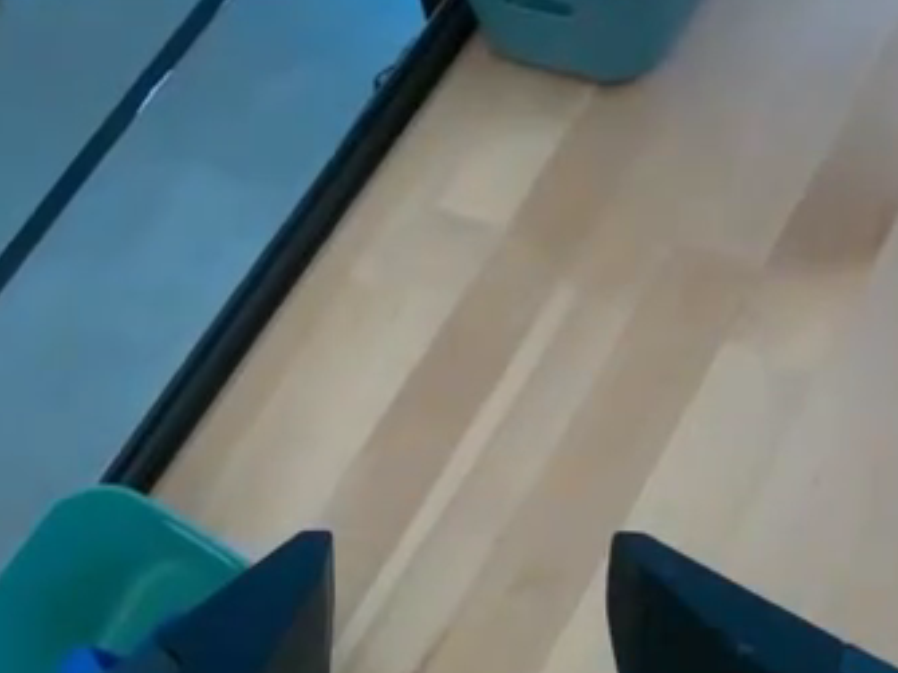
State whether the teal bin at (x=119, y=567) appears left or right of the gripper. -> Left
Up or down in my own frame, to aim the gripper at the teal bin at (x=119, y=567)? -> Down
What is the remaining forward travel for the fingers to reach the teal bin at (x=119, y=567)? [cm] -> 31 centimetres
